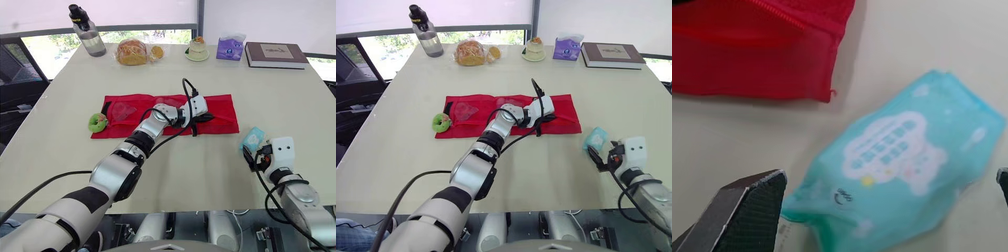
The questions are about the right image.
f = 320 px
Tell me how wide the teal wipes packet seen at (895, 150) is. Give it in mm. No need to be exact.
54

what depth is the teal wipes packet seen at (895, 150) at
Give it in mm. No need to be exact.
124

